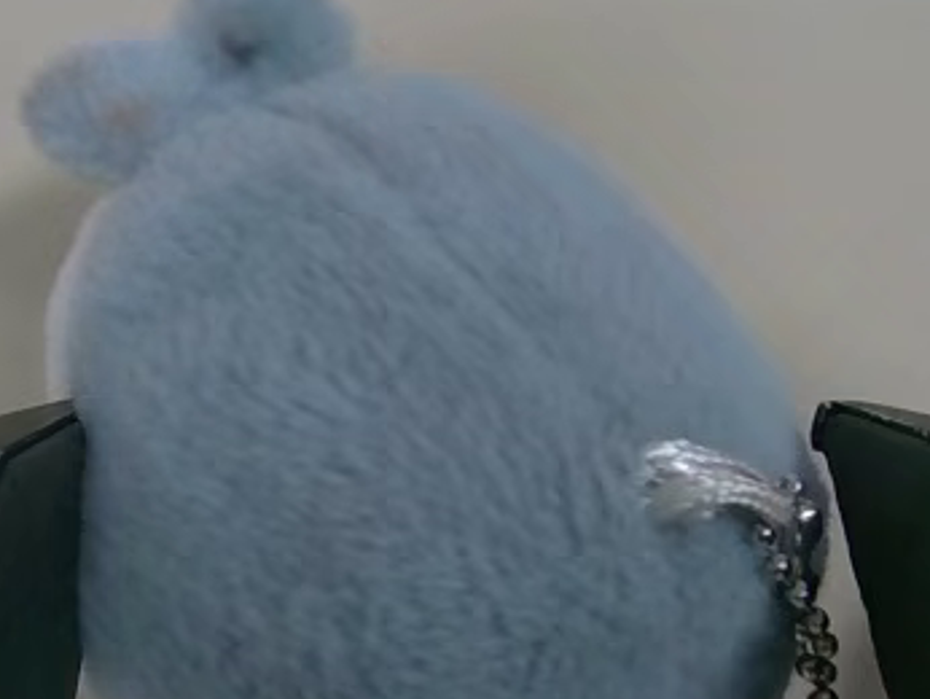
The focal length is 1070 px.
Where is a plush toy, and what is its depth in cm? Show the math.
Pixel: (372, 342)
Opposite edges: (91, 462), (777, 380)
Size in pixels = √((777 − 91)² + (462 − 380)²) = 691 px
Physical size ≈ 5.9 cm
Depth = focal length × physical size / size in pixels = 1070 × 5.9 / 691 = 9.1 cm
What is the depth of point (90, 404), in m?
0.092
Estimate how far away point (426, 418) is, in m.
0.085
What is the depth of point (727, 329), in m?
0.093
